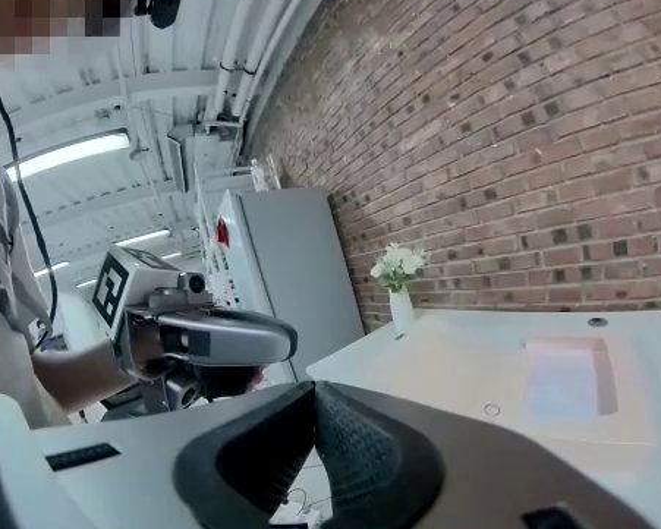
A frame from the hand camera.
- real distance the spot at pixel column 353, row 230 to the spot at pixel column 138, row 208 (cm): 433.5
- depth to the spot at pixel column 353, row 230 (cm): 126.2
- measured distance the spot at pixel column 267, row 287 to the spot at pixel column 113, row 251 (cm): 88.6
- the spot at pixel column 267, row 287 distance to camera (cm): 101.6
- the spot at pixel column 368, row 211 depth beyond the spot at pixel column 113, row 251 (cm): 98.9
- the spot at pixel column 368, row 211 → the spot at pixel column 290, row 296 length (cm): 58.8
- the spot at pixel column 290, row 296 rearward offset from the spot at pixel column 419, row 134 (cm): 29.1
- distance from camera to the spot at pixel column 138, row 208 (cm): 330.0
